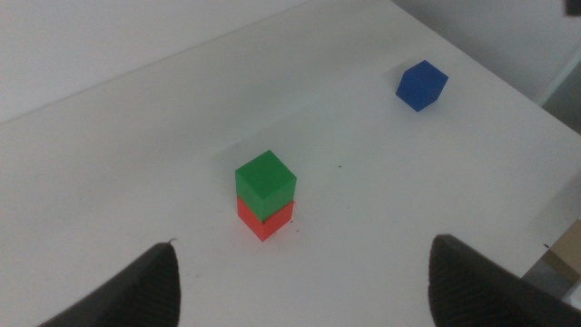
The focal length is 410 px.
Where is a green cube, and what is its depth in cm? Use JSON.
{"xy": [265, 178], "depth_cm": 44.9}
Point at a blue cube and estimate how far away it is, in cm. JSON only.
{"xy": [422, 83], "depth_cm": 63.9}
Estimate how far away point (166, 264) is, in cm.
10.8
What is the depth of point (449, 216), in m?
0.567
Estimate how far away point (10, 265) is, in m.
0.485
